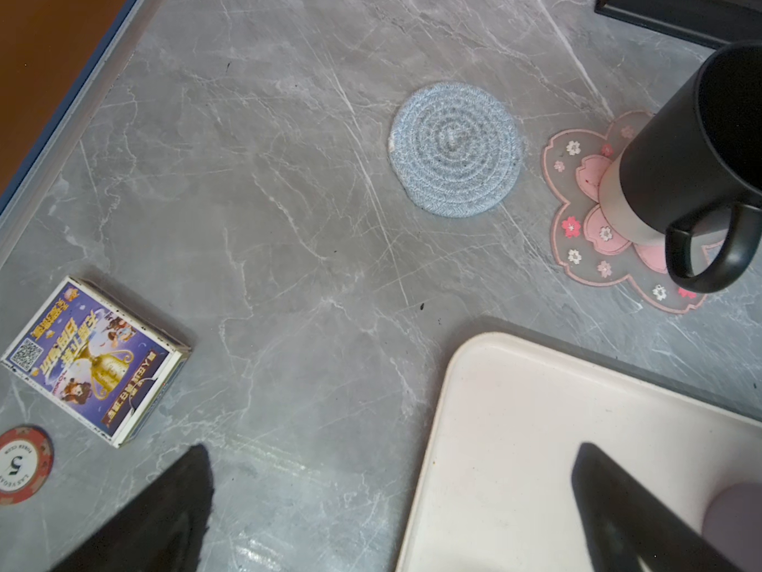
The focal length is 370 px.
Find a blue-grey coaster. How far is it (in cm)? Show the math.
Location: (456, 147)
Edges: (432, 84), (478, 212)
Size in pixels = sqrt((478 - 432)^2 + (212 - 84)^2) = 136 px
True size ≈ 10.6 cm
Depth = focal length * true size / size in pixels = 370 * 10.6 / 136 = 28.8 cm
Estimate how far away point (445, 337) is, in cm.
25.8
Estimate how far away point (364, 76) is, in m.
0.309
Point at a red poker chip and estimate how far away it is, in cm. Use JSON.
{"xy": [16, 464], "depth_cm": 22.5}
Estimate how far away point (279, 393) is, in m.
0.244
